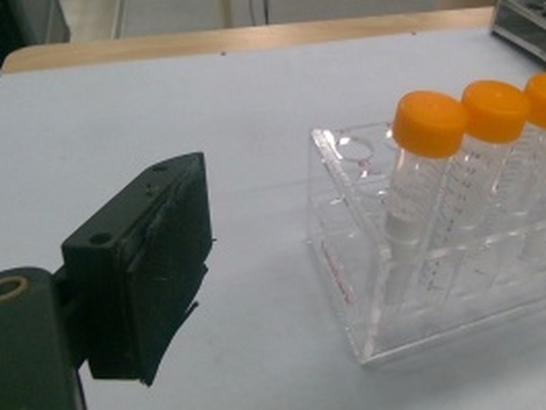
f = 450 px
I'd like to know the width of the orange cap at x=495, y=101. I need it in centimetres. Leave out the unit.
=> 1.9
